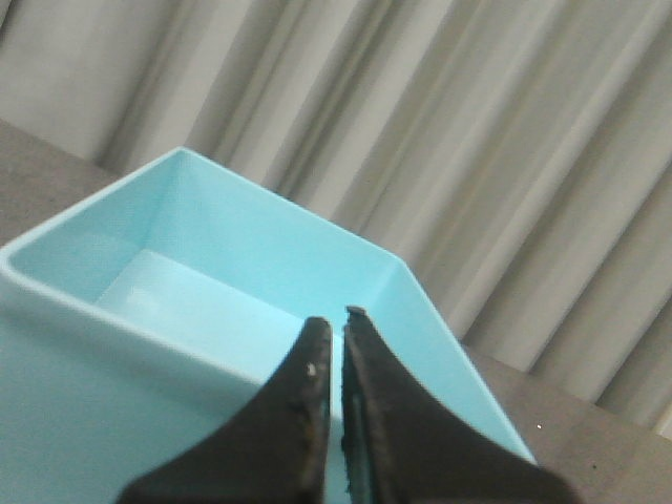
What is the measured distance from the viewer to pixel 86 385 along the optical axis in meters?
0.18

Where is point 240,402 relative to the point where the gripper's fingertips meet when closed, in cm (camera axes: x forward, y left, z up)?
(7.1, 3.4, -2.9)

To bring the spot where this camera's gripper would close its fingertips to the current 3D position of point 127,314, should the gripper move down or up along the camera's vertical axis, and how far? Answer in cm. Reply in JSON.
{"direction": "down", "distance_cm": 2.6}

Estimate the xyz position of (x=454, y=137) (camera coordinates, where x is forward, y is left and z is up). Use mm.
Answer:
(682, -155, 124)

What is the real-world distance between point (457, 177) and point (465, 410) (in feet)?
1.42

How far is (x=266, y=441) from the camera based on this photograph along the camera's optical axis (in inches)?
2.51

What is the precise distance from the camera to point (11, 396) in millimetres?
182

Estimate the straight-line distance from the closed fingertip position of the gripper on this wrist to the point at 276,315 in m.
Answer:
0.38

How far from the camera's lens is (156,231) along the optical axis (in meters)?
0.47

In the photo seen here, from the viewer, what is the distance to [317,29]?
24.89 inches

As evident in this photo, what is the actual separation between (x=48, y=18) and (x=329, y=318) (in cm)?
46.7

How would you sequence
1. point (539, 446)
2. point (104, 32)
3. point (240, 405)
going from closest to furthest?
point (240, 405) → point (539, 446) → point (104, 32)

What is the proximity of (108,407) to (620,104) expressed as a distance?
75.0 centimetres

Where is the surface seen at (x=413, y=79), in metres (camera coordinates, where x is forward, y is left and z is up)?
(0.653, -0.096, 0.191)

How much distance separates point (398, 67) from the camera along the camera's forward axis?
0.65 meters

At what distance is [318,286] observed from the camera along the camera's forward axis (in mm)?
499

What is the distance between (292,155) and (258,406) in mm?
611

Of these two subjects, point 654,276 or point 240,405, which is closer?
point 240,405

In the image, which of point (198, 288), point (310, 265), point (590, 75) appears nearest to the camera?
point (198, 288)

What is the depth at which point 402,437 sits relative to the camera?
0.213 ft

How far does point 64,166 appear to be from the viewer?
1.887 feet

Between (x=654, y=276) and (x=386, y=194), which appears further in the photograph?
(x=654, y=276)

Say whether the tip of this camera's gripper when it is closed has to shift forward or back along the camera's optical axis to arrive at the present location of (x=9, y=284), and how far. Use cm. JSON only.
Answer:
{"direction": "forward", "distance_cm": 4.9}

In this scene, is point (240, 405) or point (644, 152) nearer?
point (240, 405)

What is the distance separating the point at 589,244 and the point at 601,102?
0.635 feet

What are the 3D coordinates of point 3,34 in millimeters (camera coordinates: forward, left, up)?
(599, 382, 226)

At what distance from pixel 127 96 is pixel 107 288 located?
0.33 meters
